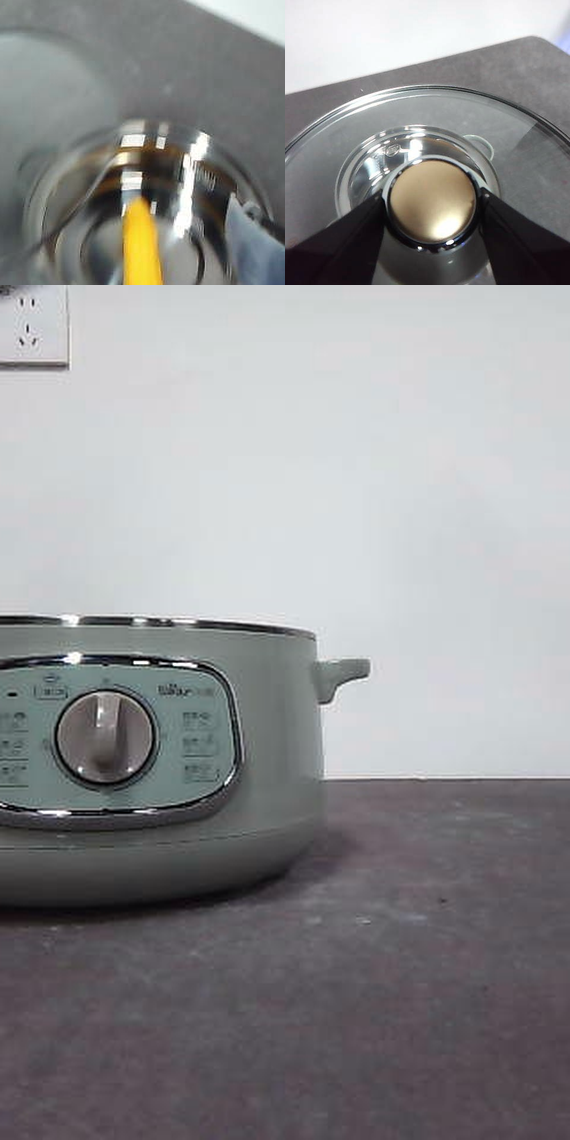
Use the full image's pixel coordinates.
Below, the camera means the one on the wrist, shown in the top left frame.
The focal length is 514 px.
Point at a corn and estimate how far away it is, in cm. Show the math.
Pixel: (142, 259)
Endpoints: (123, 260), (160, 260)
Size in pixels = 160 - 123 = 37 px
True size ≈ 3.7 cm
Distance from the camera = focal length * true size / size in pixels = 514 * 3.7 / 37 = 51.4 cm
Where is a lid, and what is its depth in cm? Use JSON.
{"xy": [0, 104], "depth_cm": 78.2}
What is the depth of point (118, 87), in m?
0.791
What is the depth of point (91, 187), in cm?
58.0
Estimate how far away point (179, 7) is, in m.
0.903
